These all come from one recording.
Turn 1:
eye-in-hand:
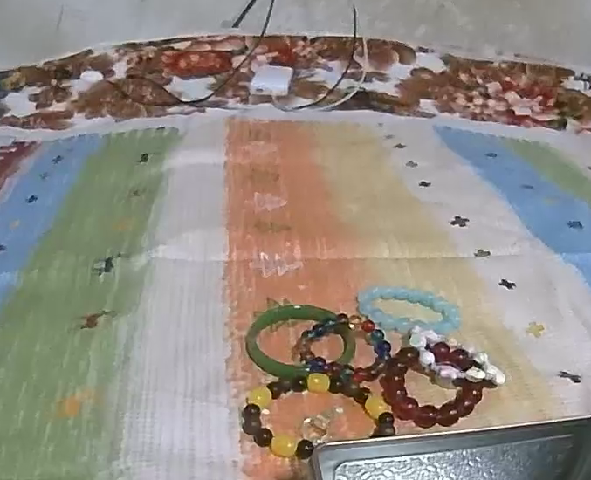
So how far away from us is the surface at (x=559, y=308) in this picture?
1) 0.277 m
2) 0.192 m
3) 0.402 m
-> 3) 0.402 m
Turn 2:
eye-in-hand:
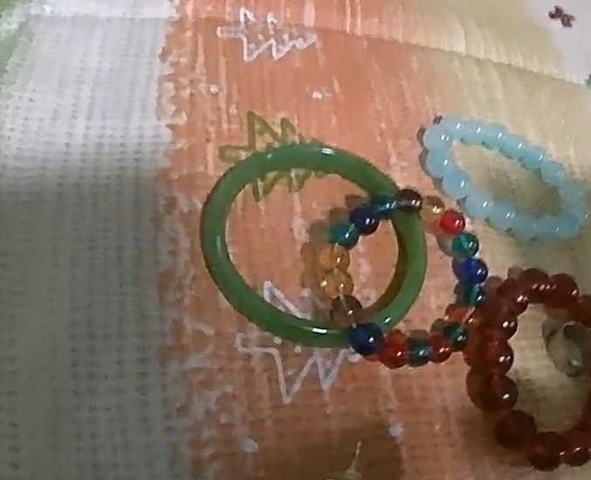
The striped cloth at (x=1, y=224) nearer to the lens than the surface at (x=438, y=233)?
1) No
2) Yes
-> 2) Yes
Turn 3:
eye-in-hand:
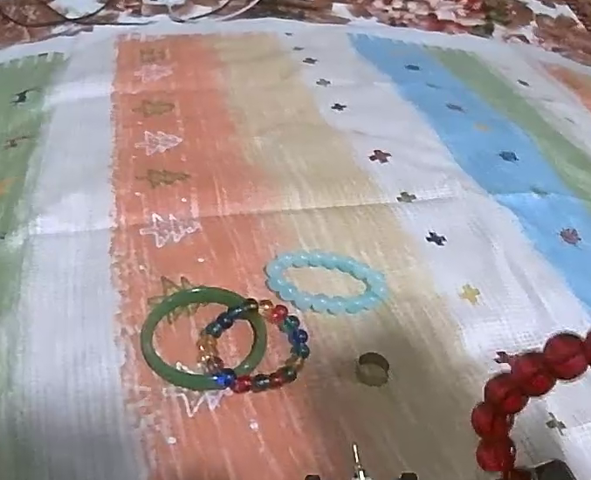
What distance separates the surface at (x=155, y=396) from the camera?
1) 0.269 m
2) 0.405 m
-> 1) 0.269 m
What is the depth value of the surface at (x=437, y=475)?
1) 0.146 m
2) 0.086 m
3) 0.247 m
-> 3) 0.247 m
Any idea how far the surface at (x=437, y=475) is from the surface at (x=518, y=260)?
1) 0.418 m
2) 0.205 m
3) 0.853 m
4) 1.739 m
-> 2) 0.205 m
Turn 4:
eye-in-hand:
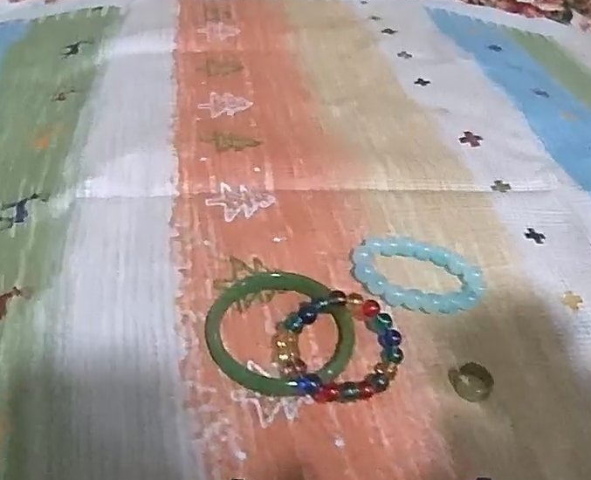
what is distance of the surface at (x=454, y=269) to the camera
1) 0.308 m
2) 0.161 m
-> 1) 0.308 m
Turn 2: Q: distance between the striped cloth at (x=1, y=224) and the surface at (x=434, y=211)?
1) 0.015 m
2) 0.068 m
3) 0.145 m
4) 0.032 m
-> 3) 0.145 m
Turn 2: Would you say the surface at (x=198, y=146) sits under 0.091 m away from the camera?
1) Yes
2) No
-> 2) No
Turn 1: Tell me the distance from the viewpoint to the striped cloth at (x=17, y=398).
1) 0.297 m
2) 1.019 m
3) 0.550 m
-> 1) 0.297 m
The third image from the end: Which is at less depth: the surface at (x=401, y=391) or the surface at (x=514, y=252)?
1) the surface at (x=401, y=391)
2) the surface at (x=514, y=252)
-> 1) the surface at (x=401, y=391)
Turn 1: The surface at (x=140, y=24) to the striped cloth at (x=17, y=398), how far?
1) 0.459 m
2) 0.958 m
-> 2) 0.958 m
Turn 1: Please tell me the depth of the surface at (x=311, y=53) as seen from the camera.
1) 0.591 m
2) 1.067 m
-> 2) 1.067 m
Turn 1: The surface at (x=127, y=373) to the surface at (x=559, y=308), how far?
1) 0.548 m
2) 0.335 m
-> 2) 0.335 m
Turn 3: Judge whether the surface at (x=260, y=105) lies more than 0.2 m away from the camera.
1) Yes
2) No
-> 1) Yes
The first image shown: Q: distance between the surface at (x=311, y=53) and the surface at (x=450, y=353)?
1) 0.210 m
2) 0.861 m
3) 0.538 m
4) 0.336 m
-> 2) 0.861 m
